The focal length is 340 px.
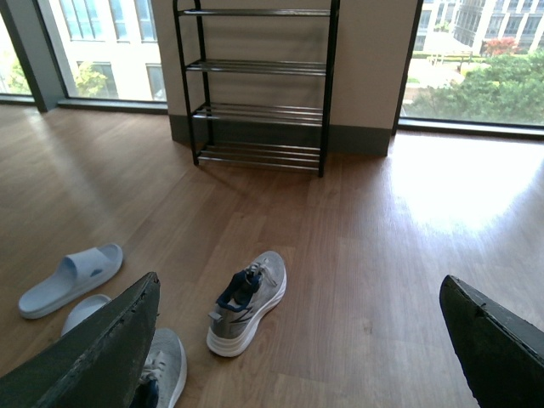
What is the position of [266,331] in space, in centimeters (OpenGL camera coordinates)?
(-1.1, -25.0, -68.7)

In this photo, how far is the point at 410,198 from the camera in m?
1.120

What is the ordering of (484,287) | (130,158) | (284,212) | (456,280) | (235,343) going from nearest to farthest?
(456,280) < (235,343) < (484,287) < (284,212) < (130,158)

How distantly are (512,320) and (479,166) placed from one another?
146.5 centimetres

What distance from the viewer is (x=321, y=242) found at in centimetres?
91.5

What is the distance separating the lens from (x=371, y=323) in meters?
0.696

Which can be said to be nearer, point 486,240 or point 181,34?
point 486,240

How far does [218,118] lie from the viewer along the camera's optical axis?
140.3 cm

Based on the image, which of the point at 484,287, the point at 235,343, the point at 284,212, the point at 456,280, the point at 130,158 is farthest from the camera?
the point at 130,158

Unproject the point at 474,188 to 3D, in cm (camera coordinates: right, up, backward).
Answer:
(71.2, 6.9, -118.0)

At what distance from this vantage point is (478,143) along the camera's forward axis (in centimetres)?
150.9

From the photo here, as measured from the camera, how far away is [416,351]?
2.106 ft

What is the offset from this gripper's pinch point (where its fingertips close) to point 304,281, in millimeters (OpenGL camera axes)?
(69, -150, -692)

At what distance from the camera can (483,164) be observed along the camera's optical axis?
4.362 ft

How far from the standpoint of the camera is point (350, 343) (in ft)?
2.156

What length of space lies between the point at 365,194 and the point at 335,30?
1.919 feet

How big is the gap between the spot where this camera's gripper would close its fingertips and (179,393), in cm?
56.5

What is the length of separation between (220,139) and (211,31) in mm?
434

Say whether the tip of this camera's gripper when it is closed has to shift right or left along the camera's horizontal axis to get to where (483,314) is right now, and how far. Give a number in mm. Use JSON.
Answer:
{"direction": "right", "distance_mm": 43}

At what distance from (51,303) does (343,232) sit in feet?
2.405

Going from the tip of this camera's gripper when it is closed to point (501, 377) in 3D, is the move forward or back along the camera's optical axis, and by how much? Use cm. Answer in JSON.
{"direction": "back", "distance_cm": 2.4}

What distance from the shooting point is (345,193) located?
1146 millimetres

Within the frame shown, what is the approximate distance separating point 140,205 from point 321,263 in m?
0.617

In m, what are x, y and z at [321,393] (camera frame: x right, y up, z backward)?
(0.086, -0.321, -0.580)

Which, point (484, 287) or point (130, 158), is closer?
point (484, 287)

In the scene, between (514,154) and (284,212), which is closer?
(284,212)

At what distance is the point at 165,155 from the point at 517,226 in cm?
127.3
